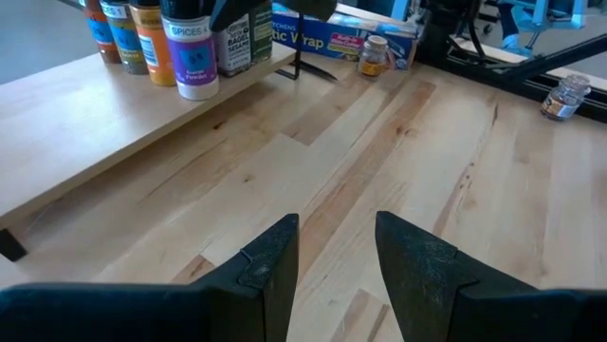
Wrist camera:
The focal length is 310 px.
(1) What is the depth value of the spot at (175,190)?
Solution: Its depth is about 0.316 metres.
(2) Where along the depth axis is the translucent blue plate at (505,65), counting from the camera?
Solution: I can't tell, because I don't see any translucent blue plate.
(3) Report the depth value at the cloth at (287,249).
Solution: I'd need a view that shows the cloth, and this one doesn't.
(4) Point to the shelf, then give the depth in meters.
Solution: (86,124), 0.309 metres
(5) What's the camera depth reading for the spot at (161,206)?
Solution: Looks like 0.301 metres.
